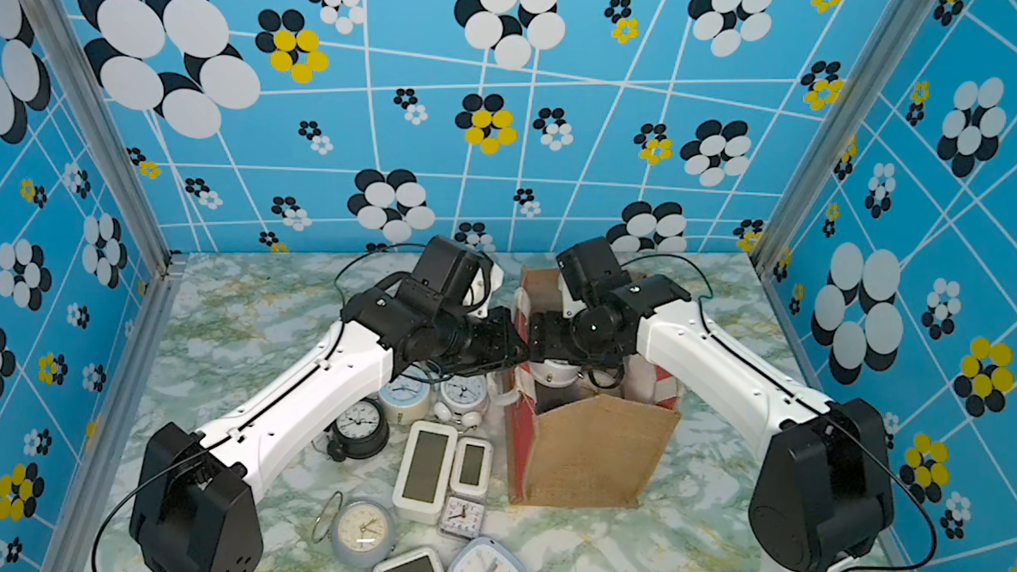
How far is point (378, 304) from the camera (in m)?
0.606
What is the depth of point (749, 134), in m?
1.054
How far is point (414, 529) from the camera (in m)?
0.892
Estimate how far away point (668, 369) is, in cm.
62.4
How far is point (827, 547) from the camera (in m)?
0.497
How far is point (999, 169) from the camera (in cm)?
76.4
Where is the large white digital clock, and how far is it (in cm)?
(422, 489), 89.1 cm
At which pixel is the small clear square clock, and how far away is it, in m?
(460, 517), 0.882 m
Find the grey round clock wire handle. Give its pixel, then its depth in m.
(360, 531), 0.847 m
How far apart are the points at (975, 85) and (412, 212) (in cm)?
82.4
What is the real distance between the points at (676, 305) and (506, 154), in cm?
54.8
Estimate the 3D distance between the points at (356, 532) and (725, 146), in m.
0.869
